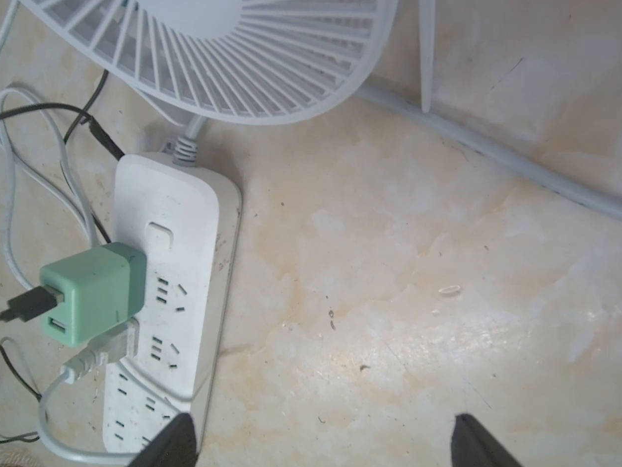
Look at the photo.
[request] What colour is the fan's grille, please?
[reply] White
[request] In this picture, how far from the camera is the mint-green cube adapter seen at x=89, y=291? (in millimeters) Answer in JSON.
[reply] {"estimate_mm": 176}
[request] Quick check: how far is the mint-green cube adapter seen at x=89, y=291 from the surface at x=267, y=431? (in millimeters) Answer in JSON.
[reply] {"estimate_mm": 151}
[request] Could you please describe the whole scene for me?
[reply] A power strip with items plugged into it lies on a marbled, glossy floor, with several cables running around it. Part of a fan with a slatted grille shows at the top, and two dark gripper tips are visible at the bottom edge. Small specks of debris are scattered over the floor.
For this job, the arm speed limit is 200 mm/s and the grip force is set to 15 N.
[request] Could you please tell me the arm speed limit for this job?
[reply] 200 mm/s
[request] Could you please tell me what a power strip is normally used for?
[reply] It is used to supply electricity to several devices from one wall outlet.
